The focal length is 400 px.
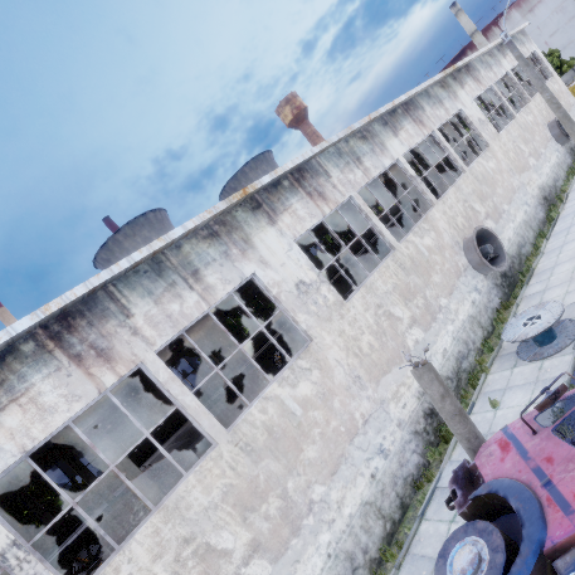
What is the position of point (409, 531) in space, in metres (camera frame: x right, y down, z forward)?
(3.21, 6.44, 9.98)

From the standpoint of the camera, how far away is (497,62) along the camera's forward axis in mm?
28597

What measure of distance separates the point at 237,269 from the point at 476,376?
927 centimetres

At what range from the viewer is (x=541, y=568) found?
4290 millimetres

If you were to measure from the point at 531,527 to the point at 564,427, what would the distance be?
19.2 ft

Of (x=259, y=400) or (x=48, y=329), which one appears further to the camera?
(x=259, y=400)

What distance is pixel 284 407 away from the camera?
10447mm

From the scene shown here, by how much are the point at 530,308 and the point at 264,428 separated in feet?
33.9

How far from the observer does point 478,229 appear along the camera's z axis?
1787 cm

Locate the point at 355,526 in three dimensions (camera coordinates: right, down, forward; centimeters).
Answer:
(178, 629, 1000)

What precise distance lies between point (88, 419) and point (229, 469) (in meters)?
4.39

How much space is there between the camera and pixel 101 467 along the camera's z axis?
250 ft

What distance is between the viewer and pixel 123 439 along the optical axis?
1168 inches

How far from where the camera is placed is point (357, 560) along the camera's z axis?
9.65 meters

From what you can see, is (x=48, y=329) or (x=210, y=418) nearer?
(x=48, y=329)

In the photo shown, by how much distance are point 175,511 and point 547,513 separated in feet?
22.7

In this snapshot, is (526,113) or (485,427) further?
(526,113)

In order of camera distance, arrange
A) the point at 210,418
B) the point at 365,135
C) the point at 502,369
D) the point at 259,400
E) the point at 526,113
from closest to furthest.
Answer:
the point at 210,418, the point at 259,400, the point at 502,369, the point at 365,135, the point at 526,113

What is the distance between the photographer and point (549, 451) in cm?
529

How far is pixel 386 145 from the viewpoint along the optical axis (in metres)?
17.8

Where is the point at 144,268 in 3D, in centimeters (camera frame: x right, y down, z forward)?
(-356, -42, 1017)

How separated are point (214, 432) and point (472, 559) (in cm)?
598

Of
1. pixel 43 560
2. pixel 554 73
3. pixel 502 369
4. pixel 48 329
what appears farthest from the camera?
pixel 554 73
